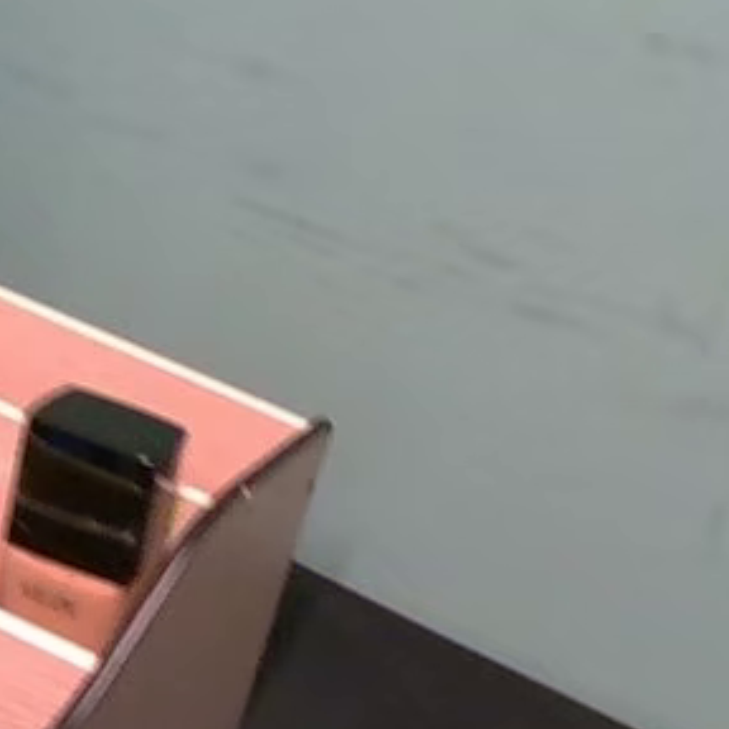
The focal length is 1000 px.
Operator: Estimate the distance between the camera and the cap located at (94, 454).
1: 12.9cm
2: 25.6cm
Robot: 2: 25.6cm
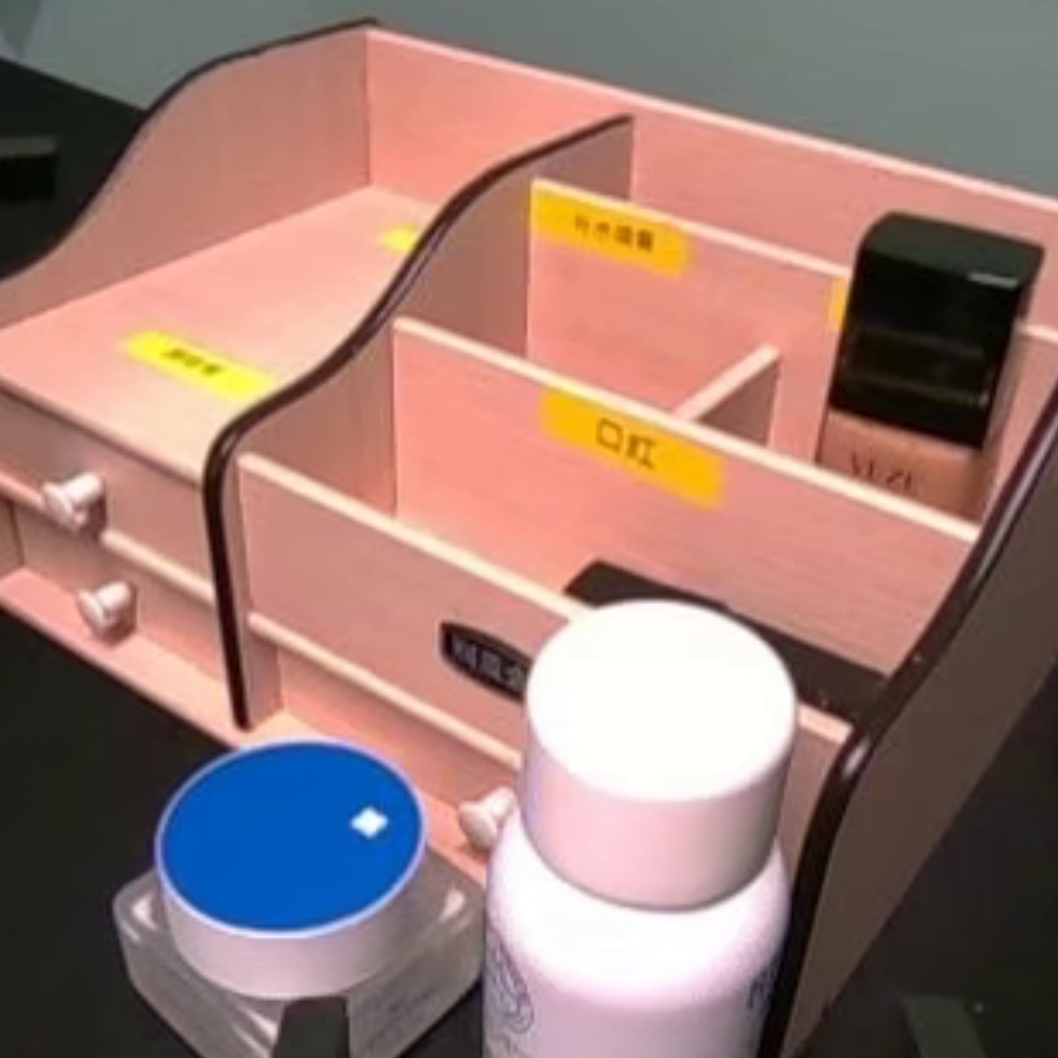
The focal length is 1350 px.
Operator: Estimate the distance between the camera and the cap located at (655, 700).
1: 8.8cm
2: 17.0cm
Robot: 2: 17.0cm
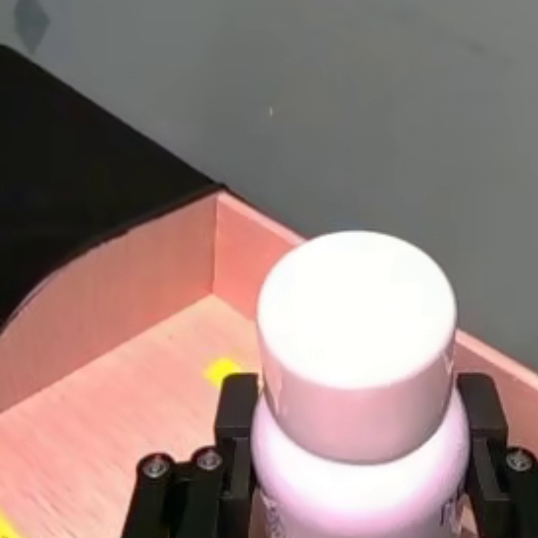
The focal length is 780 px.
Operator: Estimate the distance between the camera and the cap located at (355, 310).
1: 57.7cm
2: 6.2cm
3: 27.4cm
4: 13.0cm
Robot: 4: 13.0cm
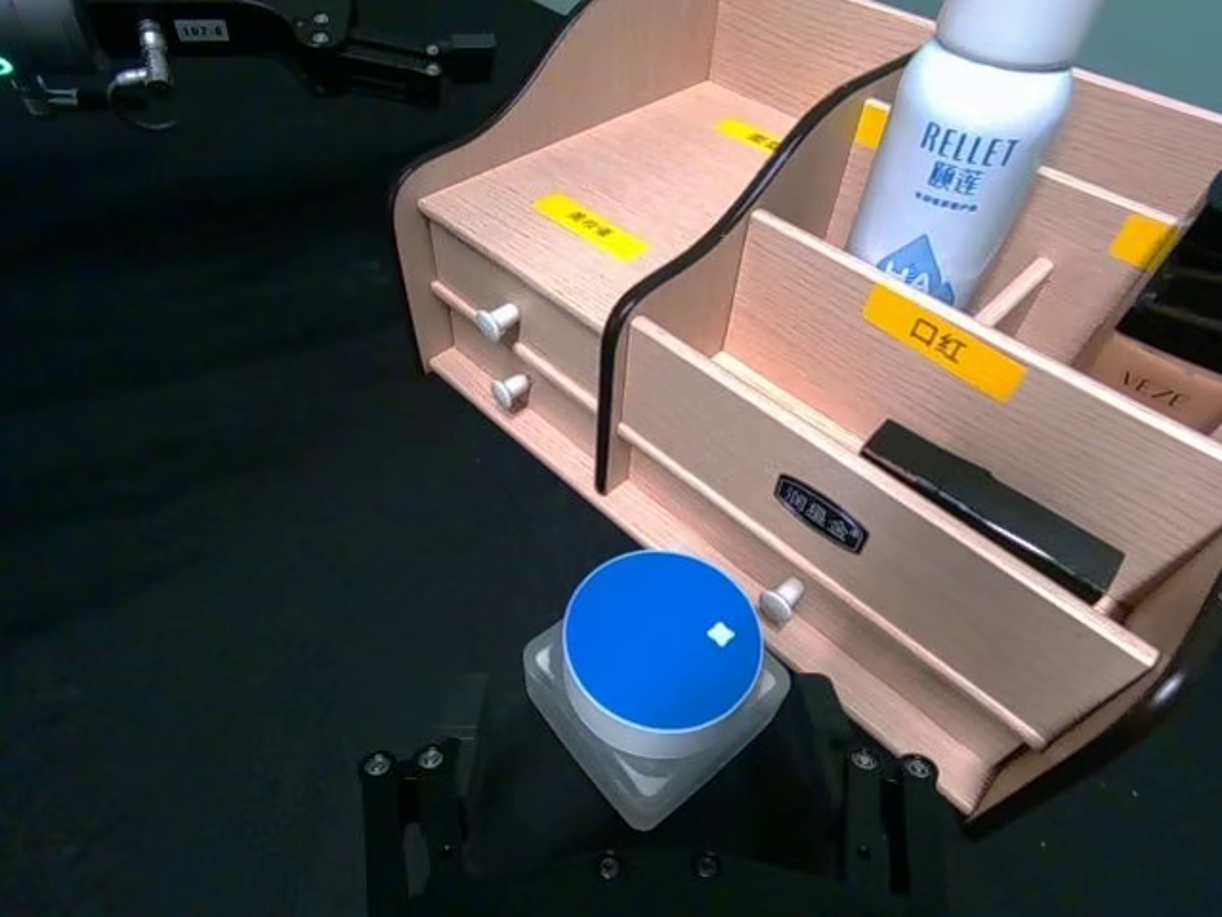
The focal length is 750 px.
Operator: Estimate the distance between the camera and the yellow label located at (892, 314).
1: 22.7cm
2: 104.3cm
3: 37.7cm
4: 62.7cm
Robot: 1: 22.7cm
